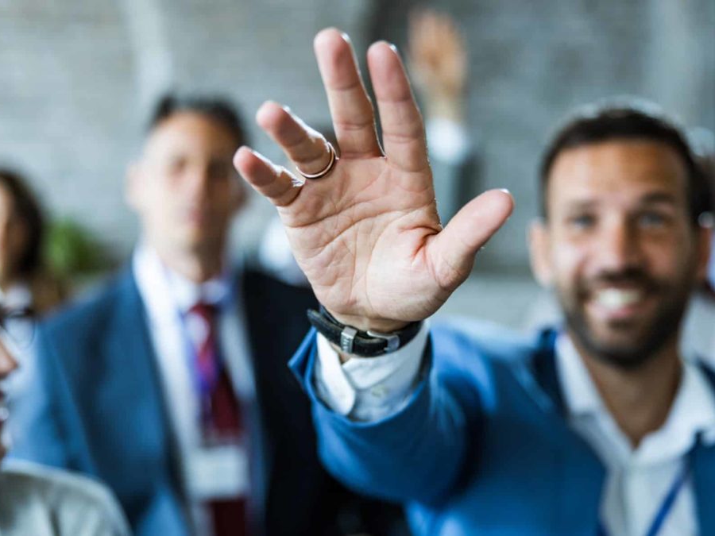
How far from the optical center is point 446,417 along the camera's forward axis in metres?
1.31

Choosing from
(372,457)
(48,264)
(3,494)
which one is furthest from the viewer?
(48,264)

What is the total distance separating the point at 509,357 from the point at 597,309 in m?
0.20

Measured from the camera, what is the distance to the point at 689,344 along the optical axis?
2560 mm

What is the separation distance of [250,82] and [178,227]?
5116mm

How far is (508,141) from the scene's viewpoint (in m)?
8.27

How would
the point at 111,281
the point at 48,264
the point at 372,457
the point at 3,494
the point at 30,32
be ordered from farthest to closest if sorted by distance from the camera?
the point at 30,32, the point at 48,264, the point at 111,281, the point at 3,494, the point at 372,457

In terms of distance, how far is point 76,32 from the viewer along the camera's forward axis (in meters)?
7.85

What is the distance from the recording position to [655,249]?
1610 mm

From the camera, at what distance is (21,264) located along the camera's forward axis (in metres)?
3.69

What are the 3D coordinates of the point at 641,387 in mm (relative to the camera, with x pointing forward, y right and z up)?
(1648, 519, -218)

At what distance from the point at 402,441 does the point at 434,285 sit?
0.30 m

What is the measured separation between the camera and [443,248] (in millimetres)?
915

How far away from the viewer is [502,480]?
142cm

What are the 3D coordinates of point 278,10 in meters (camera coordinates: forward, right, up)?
(7.17, -0.63, 2.04)

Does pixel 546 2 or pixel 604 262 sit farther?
pixel 546 2

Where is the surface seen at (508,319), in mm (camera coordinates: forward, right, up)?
(7142, 1191, -408)

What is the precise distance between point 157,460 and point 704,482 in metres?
1.08

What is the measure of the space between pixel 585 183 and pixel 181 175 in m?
1.17

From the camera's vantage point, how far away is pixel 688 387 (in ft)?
5.39

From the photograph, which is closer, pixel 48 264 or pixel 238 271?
pixel 238 271

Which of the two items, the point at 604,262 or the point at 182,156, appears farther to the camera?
the point at 182,156

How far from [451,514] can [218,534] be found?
75cm
